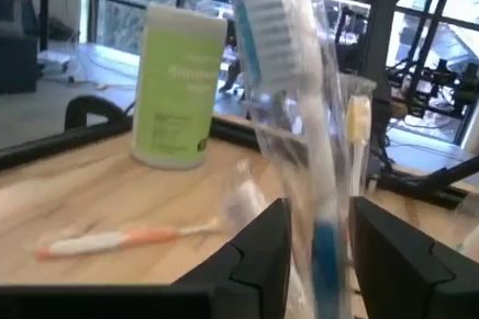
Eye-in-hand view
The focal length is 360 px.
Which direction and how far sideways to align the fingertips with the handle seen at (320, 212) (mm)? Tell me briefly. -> From here, 2 millimeters left.
